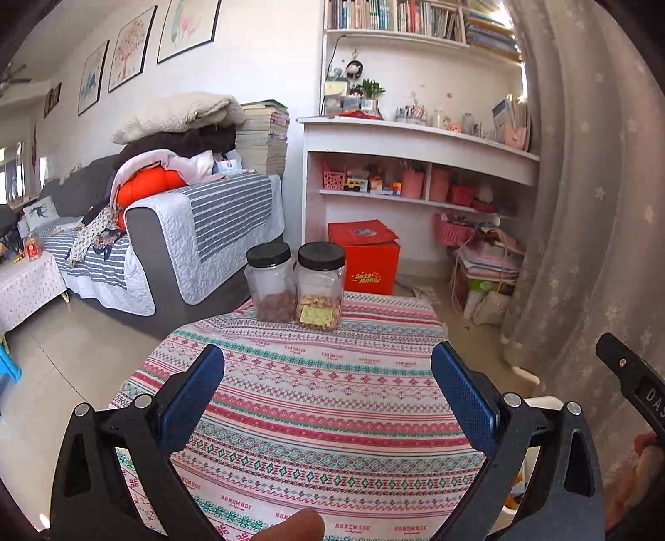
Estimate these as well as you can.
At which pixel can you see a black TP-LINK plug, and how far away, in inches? This image doesn't seem to have a black TP-LINK plug in it.
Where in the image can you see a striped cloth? (316, 400)
